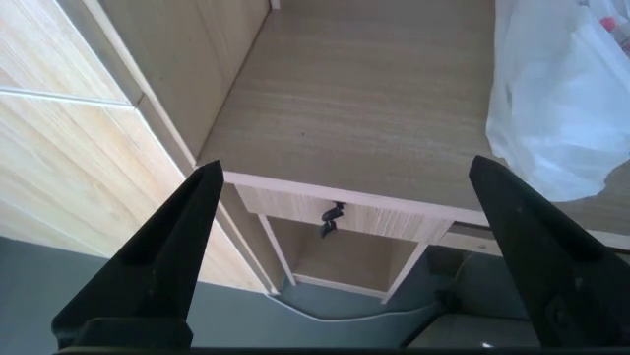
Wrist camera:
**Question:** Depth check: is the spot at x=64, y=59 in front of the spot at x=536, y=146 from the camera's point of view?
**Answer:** yes

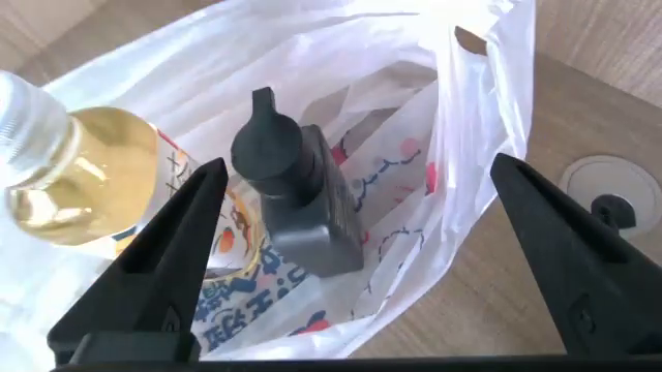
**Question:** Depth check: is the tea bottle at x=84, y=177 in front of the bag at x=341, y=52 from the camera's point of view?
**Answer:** yes

